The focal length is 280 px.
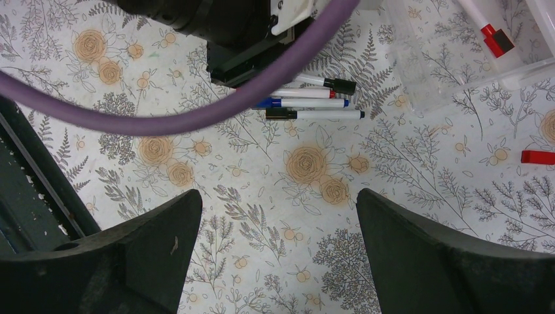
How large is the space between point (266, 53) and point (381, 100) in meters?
0.152

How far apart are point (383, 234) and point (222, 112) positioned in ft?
0.253

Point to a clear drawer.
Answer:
(458, 65)

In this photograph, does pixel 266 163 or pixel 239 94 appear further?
pixel 266 163

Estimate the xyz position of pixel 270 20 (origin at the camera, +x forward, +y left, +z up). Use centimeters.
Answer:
(18.0, 0.6, 8.9)

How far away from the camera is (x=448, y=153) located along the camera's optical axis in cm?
29.7

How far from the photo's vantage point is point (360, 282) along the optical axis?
0.985ft

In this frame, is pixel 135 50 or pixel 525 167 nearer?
pixel 525 167

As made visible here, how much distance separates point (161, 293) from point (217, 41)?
165mm

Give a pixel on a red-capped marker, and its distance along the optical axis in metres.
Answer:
[487,29], 0.283 metres

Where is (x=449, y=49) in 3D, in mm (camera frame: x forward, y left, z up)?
(300, -182, 119)

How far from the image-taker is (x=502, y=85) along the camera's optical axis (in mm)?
291

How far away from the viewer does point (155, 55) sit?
1.067ft

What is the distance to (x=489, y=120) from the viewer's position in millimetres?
295

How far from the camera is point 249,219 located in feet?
1.022

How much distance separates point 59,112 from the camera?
96 mm

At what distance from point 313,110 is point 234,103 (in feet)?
0.721

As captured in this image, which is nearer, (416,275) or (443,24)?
(416,275)

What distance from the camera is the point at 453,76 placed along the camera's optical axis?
0.299 metres
